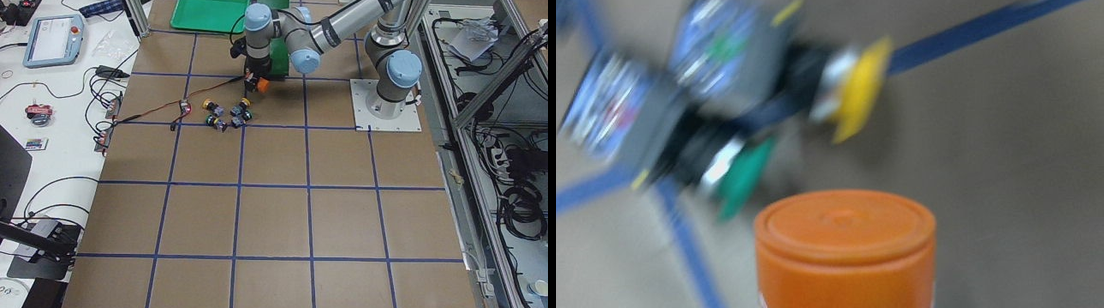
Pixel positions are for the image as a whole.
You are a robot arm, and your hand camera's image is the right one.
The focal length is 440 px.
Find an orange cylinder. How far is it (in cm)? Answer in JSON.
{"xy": [843, 294], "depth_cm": 9.4}
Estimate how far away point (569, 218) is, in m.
0.21
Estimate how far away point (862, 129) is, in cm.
20.5
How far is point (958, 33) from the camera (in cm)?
19.7
